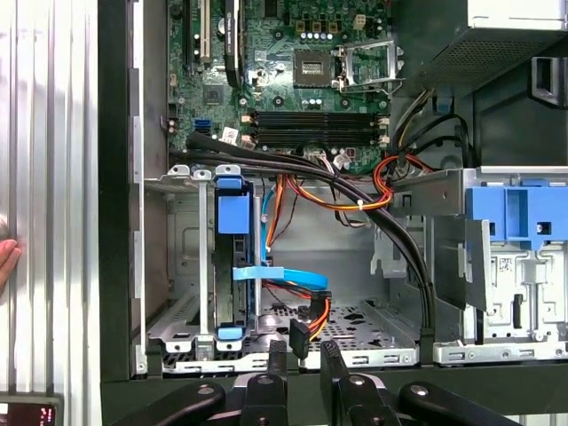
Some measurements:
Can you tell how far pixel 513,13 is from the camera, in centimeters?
The camera is 25.9 cm from pixel 513,13.
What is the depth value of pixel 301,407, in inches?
Depth: 9.2 in.
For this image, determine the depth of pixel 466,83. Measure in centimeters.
36.9 cm, roughly.
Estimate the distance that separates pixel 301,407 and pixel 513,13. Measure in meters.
Approximately 0.323 m.
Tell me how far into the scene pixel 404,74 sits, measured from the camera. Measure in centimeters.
It's 37.2 cm away.
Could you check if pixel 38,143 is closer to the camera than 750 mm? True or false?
true
